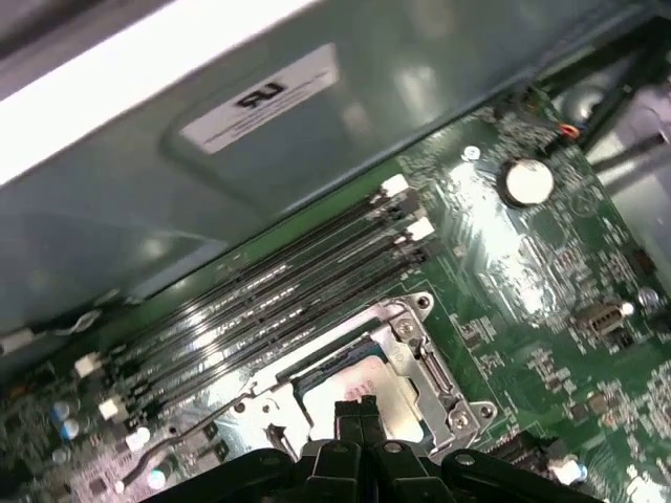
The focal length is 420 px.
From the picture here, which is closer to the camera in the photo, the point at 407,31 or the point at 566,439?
the point at 407,31

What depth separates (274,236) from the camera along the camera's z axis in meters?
0.185

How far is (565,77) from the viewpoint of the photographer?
20.1 cm

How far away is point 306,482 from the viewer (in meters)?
0.090

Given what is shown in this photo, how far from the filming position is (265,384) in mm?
184

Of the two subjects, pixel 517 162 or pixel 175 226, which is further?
pixel 517 162

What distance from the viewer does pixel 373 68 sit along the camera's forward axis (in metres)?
0.090

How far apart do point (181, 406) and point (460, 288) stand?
135mm

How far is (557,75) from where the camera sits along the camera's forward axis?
0.200m

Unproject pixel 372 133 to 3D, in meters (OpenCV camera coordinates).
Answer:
(0.013, -0.041, 0.141)

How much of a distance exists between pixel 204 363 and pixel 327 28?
15.7 centimetres

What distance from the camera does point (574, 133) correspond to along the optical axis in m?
0.165

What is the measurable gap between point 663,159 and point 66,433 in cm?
30.2

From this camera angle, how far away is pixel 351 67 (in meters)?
0.083

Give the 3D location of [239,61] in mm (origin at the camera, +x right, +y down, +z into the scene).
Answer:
(-14, -29, 61)

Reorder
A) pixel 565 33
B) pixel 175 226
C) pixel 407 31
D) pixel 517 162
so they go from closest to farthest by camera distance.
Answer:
pixel 407 31, pixel 175 226, pixel 565 33, pixel 517 162

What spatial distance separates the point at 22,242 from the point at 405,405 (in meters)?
0.148

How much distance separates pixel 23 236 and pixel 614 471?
23.3cm

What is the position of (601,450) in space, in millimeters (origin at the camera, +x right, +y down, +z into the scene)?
(118, 86, 182)

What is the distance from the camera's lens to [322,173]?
157 mm

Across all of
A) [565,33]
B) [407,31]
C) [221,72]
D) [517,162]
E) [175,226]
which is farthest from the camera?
[517,162]

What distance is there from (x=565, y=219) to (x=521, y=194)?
2.5cm
